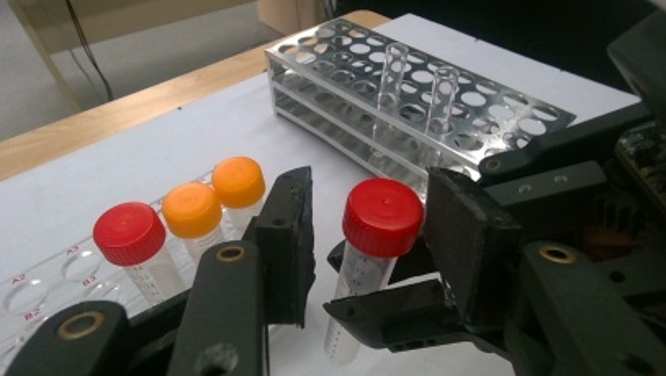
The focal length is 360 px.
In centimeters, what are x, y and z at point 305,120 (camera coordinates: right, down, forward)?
(-2.7, -6.6, 34.7)

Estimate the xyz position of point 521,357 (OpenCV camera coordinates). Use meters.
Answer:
(0.036, 0.032, 0.067)

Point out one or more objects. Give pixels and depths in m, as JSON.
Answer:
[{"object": "red cap", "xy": [383, 216], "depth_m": 0.093}, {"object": "red-capped tube", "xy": [130, 234], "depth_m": 0.119}]

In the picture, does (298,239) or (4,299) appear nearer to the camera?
(298,239)

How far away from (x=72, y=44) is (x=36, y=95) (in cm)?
70.0

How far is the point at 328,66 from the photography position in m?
0.307

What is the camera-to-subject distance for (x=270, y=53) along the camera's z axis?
1.067 feet

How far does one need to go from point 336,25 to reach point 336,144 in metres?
0.133

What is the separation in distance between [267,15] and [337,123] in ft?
7.009

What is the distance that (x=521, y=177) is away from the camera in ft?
0.401

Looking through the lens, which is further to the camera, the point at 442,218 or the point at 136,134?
the point at 136,134

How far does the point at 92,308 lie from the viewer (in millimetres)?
61

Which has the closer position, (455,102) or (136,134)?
(455,102)

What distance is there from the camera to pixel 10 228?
0.277 metres

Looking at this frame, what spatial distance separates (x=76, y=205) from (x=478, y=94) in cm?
33.8

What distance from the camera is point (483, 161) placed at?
5.06 inches

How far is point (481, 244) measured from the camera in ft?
0.230

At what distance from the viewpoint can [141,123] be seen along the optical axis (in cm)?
40.5
